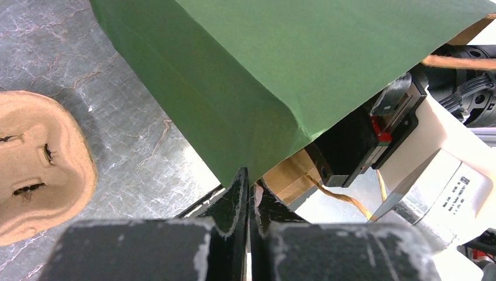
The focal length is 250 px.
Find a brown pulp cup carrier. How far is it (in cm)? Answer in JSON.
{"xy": [34, 163], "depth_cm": 22.0}
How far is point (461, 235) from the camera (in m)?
0.101
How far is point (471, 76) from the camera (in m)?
0.152
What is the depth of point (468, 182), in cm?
11.1
